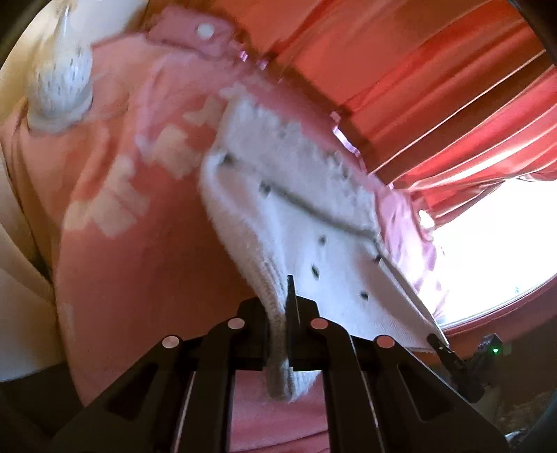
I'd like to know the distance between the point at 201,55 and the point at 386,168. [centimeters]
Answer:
74.5cm.
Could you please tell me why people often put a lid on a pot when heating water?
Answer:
A lid keeps heat and steam in, so the water boils faster.
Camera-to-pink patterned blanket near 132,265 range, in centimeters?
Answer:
19.5cm.
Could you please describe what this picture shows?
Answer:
A wide-angle view from above a black gripper shows a pale, partly folded cloth lying on a pink patterned fabric, with bright red fabric draped nearby.
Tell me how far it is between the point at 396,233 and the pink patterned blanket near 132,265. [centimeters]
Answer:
85.7cm.
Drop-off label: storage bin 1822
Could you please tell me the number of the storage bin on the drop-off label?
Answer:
Storage bin 1822
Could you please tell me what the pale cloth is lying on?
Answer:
The pale cloth is lying on a pink patterned fabric.
